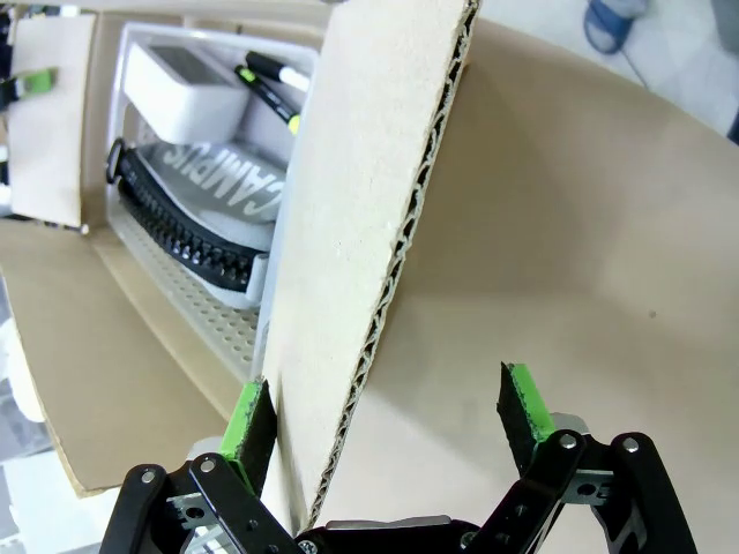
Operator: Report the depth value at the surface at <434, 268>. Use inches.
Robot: 10.0
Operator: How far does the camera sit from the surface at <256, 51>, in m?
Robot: 0.293
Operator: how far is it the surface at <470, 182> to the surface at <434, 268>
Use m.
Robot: 0.057
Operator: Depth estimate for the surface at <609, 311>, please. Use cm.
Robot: 19.2
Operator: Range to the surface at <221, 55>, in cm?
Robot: 31.5
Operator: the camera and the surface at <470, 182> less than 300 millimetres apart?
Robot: yes
